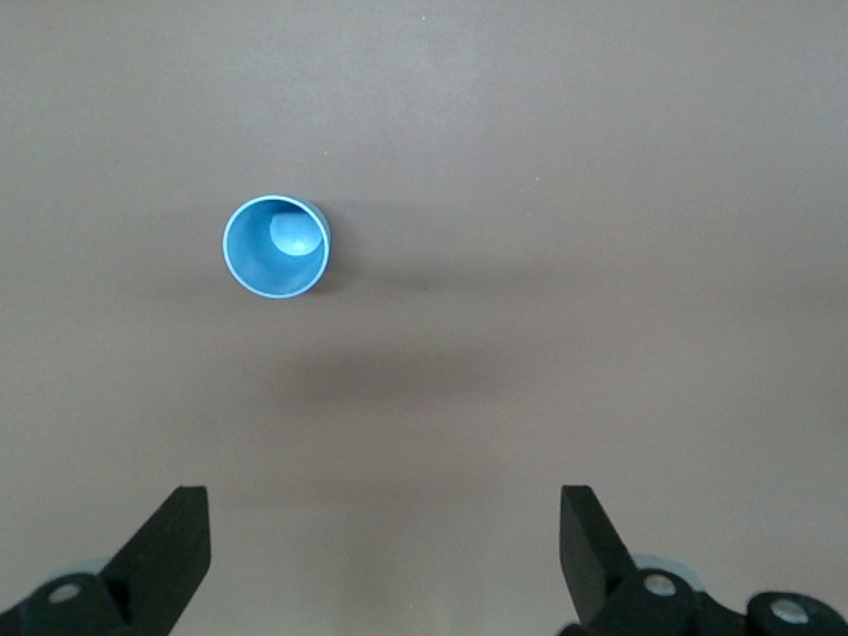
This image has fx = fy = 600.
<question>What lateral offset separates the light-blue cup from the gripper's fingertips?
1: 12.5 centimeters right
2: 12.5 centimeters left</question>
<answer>2: 12.5 centimeters left</answer>
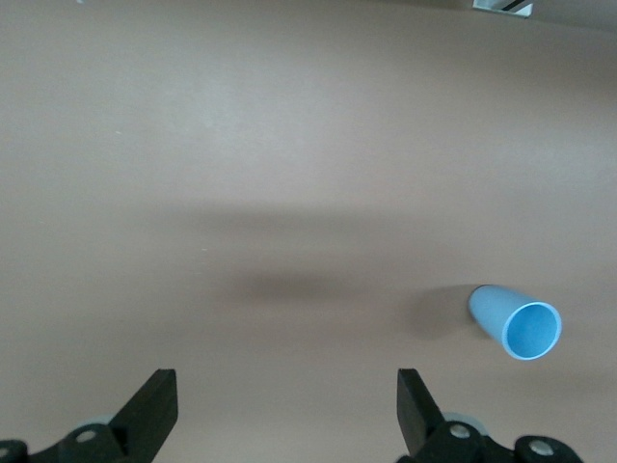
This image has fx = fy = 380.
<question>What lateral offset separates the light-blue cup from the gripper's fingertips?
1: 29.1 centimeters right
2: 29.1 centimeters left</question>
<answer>1: 29.1 centimeters right</answer>
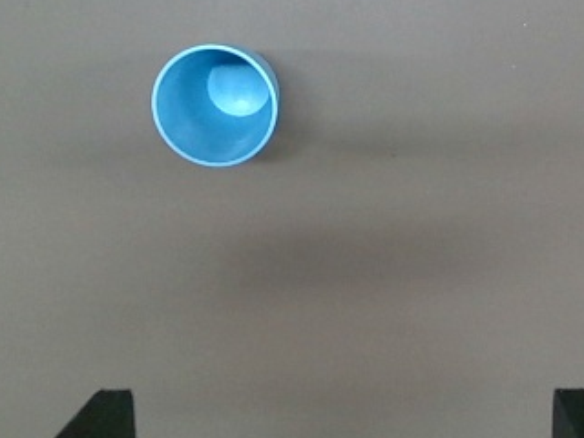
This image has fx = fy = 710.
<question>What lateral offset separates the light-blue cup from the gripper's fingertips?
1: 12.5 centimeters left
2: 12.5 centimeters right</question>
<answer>1: 12.5 centimeters left</answer>
